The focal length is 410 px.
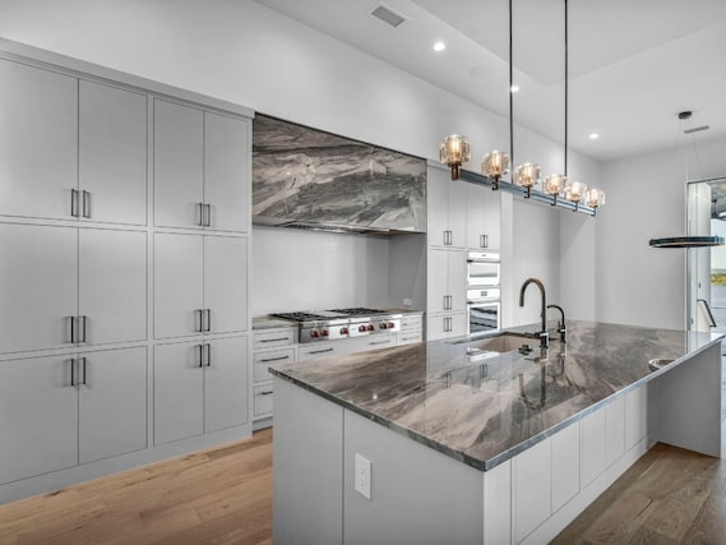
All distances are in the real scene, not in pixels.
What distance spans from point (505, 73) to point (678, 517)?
13.1ft

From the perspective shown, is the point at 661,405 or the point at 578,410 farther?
the point at 661,405

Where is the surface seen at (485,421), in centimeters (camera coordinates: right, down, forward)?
(36, 44, 119)

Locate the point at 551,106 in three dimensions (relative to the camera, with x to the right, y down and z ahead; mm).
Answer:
(2367, -2077, 5080)

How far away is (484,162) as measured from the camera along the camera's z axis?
107 inches

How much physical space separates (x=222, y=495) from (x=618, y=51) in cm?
427

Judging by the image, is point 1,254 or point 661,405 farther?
point 661,405

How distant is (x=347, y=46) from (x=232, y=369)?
3063 mm

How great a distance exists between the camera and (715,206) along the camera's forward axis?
6.23 m

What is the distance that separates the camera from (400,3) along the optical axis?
3.19 meters

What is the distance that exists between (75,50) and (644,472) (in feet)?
14.5

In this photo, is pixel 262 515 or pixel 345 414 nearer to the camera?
pixel 345 414

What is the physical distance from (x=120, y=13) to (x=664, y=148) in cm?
735

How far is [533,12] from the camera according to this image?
9.85 ft

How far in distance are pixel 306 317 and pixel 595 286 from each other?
18.7 feet

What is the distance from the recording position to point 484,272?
498 centimetres

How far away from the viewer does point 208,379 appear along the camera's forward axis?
2950 millimetres

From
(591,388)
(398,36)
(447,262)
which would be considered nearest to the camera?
(591,388)

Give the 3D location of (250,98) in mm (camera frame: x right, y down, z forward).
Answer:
(-882, -1362, 3212)

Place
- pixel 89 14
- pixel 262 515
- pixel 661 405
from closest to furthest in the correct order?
pixel 262 515 → pixel 89 14 → pixel 661 405

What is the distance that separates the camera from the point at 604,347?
2323mm

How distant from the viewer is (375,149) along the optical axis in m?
3.99

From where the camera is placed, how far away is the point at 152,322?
2725 millimetres
